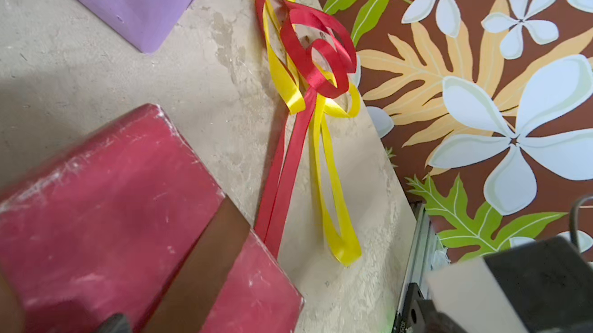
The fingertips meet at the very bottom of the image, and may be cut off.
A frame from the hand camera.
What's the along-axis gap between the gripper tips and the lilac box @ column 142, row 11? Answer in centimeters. 15.1 centimeters
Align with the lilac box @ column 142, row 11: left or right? left
